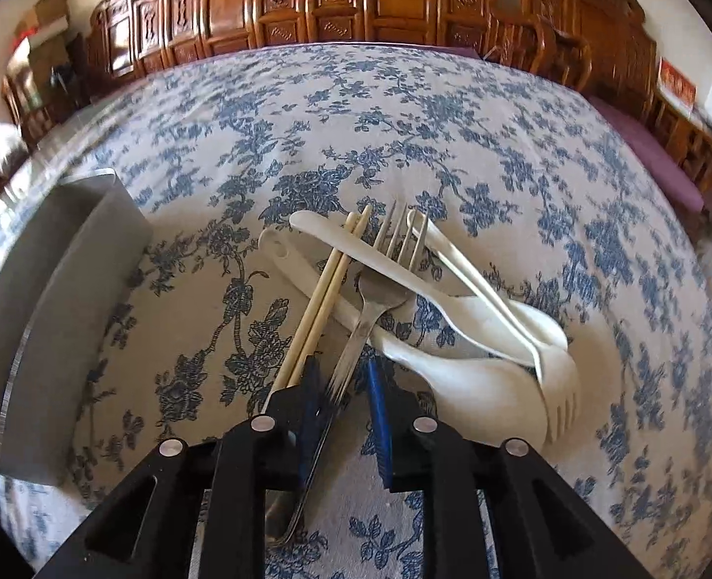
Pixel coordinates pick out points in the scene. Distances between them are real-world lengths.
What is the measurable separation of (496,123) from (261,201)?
0.247m

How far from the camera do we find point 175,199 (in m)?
0.197

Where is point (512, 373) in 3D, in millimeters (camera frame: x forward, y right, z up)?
(109, 65, -34)

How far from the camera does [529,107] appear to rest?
295mm

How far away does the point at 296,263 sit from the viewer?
157 mm

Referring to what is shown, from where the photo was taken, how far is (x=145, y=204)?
0.197 m

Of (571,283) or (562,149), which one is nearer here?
(571,283)

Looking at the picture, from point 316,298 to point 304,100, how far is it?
251 millimetres

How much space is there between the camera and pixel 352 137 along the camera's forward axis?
0.747ft

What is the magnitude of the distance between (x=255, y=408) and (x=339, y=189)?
0.142 meters

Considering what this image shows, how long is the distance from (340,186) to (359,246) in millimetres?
68

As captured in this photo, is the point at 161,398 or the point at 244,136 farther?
the point at 244,136

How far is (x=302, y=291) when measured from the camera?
150mm

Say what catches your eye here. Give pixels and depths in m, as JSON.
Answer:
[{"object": "white plastic fork", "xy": [556, 389], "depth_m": 0.103}, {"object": "metal fork", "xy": [375, 296], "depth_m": 0.147}]

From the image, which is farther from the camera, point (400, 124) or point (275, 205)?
point (400, 124)

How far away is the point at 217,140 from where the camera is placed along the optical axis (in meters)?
0.239

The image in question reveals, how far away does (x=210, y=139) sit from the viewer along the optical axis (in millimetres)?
242

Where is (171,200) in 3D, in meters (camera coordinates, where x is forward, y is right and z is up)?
(0.196, -0.144, 0.071)
